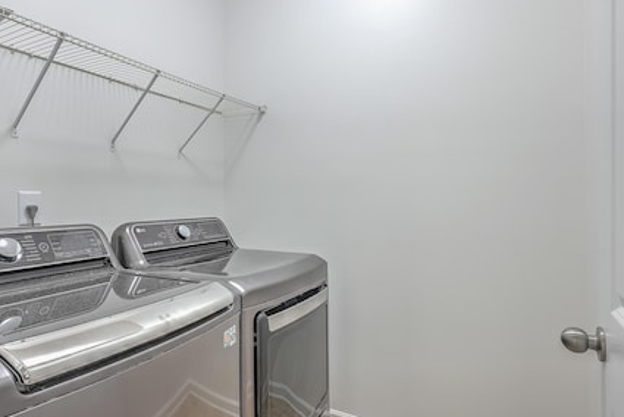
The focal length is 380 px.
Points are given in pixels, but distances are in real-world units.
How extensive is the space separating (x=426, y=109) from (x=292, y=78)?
2.59 ft

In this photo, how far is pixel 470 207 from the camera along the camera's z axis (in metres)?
1.85

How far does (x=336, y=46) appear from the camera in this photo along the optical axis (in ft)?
6.94

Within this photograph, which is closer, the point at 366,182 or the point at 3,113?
the point at 3,113

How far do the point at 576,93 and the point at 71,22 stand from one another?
212 cm

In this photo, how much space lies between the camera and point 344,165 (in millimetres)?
2109

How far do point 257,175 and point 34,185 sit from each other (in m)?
1.20

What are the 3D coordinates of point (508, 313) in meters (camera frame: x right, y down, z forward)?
(0.86, 0.46, 1.79)

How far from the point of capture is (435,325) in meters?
1.93

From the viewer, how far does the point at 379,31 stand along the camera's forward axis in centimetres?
201

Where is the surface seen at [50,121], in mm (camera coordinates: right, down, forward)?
(-1059, -353, 1456)

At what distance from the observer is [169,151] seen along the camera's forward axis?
204 centimetres

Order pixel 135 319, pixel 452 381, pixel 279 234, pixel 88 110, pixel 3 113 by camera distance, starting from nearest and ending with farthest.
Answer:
1. pixel 135 319
2. pixel 3 113
3. pixel 88 110
4. pixel 452 381
5. pixel 279 234

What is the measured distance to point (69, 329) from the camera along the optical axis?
2.40ft

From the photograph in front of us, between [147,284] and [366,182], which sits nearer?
[147,284]

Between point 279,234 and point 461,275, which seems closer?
point 461,275

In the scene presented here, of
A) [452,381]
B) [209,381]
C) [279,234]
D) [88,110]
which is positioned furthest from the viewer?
[279,234]

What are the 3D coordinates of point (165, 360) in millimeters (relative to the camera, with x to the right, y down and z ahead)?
(-349, 356, 879)

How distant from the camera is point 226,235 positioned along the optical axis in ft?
6.92

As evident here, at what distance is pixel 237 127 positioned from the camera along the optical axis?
241 centimetres

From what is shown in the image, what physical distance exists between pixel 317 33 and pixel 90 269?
1.69m

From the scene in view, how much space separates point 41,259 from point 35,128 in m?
0.55

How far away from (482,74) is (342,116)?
684mm
